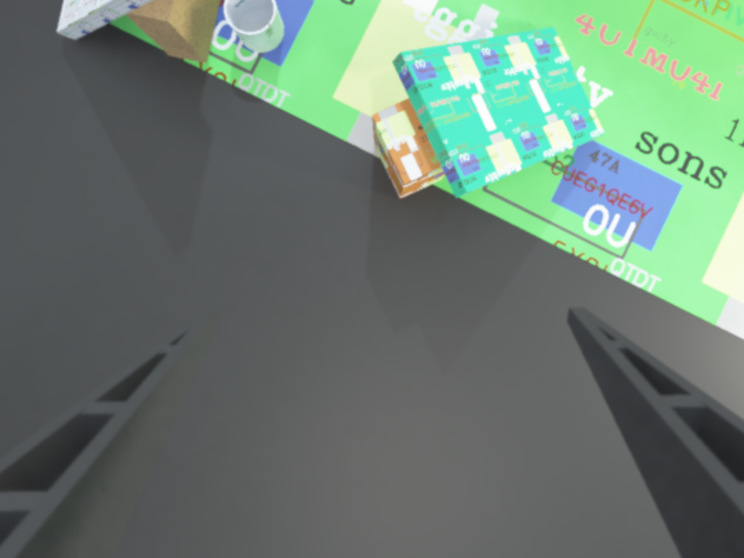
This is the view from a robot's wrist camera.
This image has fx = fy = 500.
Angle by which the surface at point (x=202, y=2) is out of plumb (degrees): 0
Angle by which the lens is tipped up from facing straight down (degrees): 3
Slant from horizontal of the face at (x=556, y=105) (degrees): 33
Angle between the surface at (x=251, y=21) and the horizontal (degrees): 1
